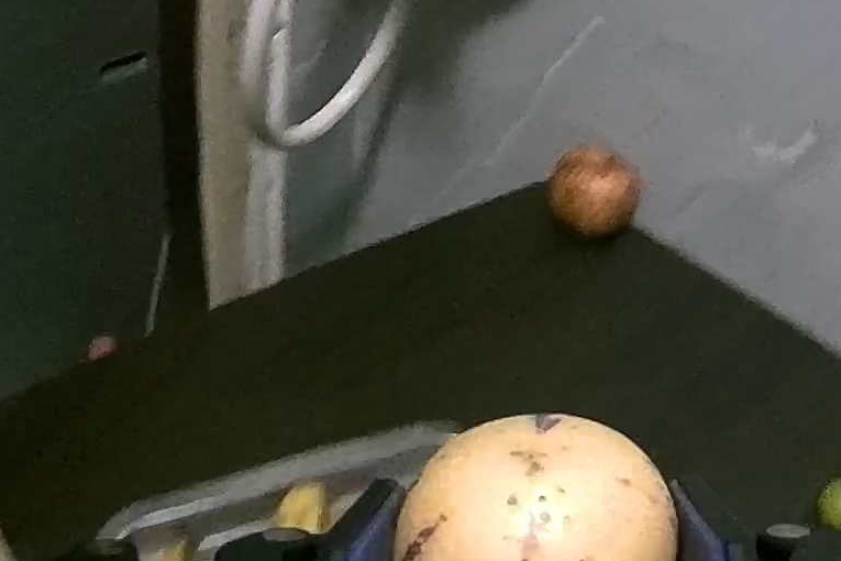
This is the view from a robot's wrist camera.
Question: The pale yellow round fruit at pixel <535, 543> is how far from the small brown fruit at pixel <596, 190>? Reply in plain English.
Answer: Roughly 44.5 cm in a straight line.

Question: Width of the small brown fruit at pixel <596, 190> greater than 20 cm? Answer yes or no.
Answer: no

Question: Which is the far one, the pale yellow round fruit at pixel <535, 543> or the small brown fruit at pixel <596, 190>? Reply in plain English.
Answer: My answer is the small brown fruit.

